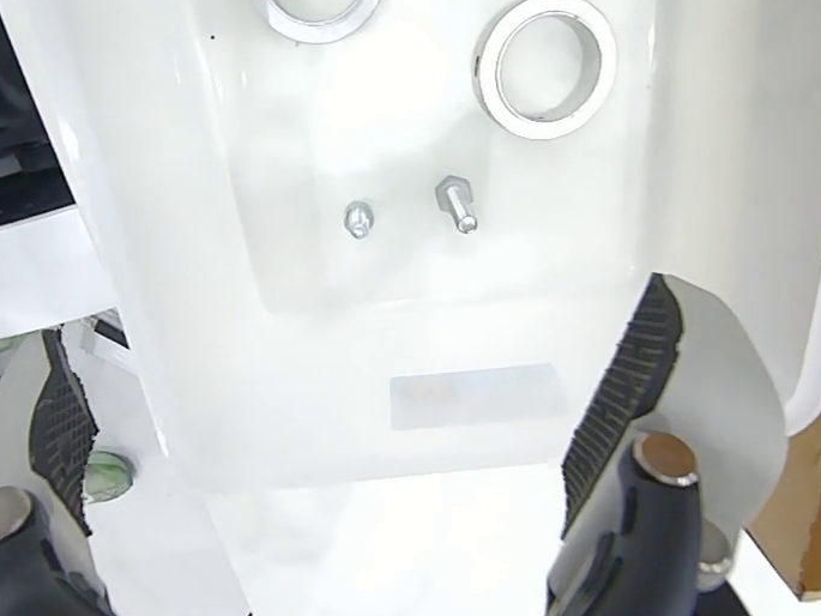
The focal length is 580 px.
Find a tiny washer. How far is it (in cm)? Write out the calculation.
Location: (599, 54)
Endpoints: (475, 66), (615, 66)
Size in pixels = 615 - 475 = 140 px
Physical size ≈ 5.1 cm
Distance = focal length × physical size / size in pixels = 580 × 5.1 / 140 = 21.1 cm
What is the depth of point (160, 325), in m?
0.171
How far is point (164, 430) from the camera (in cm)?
17.1
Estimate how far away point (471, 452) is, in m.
0.180
